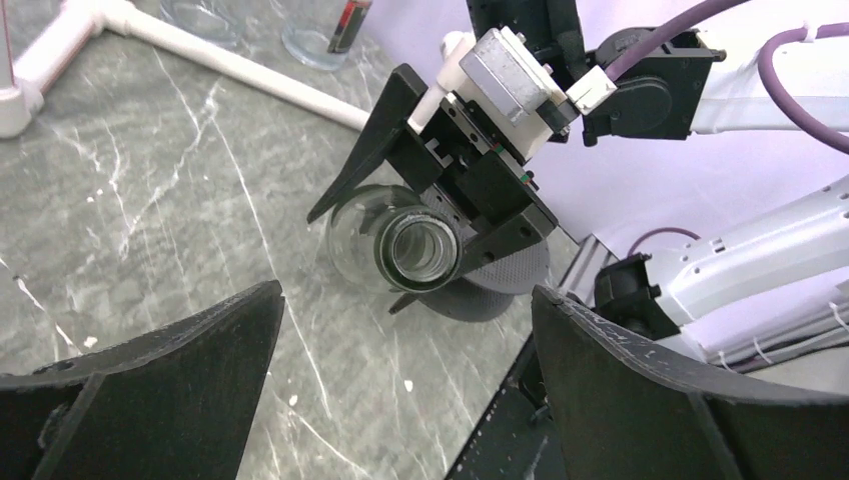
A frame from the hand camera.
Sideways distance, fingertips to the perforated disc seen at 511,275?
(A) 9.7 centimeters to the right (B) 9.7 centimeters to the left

A

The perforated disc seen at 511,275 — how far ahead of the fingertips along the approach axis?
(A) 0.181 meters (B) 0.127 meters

A

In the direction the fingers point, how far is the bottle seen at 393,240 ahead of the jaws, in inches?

0.6 inches

